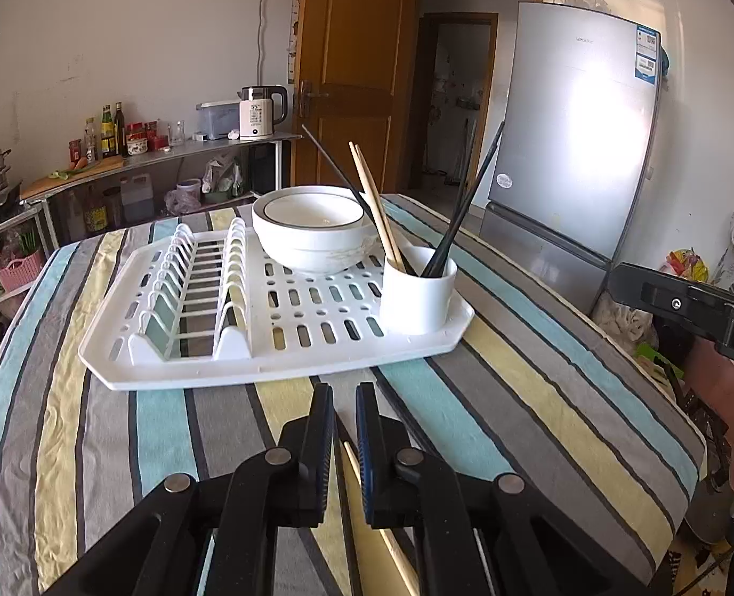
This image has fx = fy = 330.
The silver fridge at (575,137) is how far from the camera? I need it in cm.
74.5 cm
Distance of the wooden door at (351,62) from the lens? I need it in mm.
1350 mm
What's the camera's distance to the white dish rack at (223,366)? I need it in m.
0.242 m
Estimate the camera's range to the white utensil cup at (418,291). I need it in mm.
280 mm
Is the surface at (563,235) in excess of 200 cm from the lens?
no
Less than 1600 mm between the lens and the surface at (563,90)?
yes
